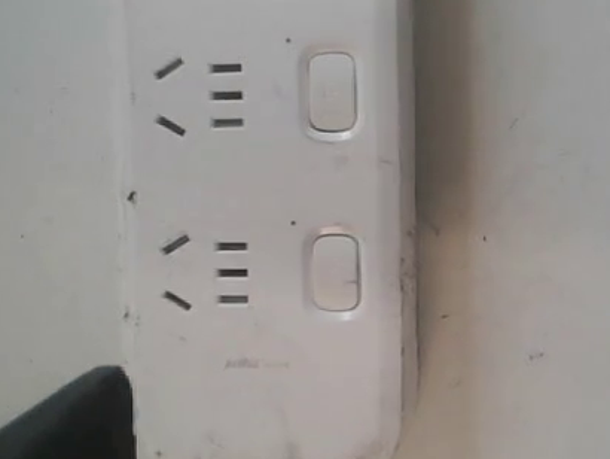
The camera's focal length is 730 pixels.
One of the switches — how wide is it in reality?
Approx. 1.1 cm.

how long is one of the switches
Approx. 1.7 cm.

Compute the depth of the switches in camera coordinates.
Approx. 16.4 cm.

